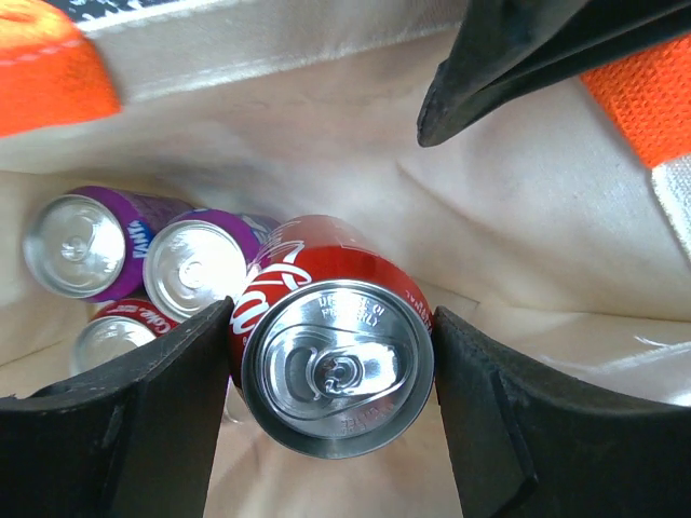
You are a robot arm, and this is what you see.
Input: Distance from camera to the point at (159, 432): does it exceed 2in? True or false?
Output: True.
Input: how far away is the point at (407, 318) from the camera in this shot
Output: 11.6cm or so.
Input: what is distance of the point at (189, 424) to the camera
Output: 10.3cm or so.
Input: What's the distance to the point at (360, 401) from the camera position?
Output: That's 11.9cm.
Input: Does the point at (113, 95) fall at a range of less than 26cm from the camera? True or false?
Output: True.
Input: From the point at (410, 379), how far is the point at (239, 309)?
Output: About 5.3cm.
